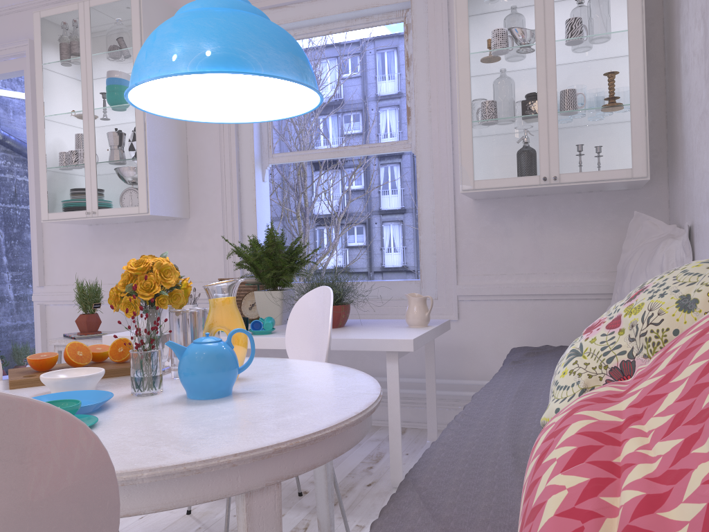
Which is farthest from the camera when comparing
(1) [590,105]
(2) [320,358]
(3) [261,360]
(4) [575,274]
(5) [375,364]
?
(5) [375,364]

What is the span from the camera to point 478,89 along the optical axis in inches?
114

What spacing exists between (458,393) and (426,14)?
208cm

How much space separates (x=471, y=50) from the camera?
290cm

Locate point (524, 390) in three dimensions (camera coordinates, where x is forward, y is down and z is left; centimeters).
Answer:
(203, 41, -56)

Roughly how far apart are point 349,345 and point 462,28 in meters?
1.60

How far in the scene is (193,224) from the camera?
3906 millimetres

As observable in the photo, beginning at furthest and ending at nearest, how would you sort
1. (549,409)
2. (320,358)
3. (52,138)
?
(52,138) → (320,358) → (549,409)

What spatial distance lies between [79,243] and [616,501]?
4208mm

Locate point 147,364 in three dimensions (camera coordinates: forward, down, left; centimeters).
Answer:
(145, 23, 49)

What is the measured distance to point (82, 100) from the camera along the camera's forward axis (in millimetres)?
3688

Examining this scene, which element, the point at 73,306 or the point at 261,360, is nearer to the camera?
the point at 261,360

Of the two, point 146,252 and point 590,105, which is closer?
point 590,105

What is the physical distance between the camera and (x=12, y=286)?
202 inches

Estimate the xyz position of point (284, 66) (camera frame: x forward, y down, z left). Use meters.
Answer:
(1.62, -0.52, 0.18)

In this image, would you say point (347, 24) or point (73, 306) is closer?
point (347, 24)

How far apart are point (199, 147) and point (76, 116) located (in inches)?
29.1

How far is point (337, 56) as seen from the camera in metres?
3.71

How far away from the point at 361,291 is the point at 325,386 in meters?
2.08

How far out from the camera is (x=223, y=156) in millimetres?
3810

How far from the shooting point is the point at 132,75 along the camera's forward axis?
1.66 meters

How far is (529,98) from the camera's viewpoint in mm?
2811

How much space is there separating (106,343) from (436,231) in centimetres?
177
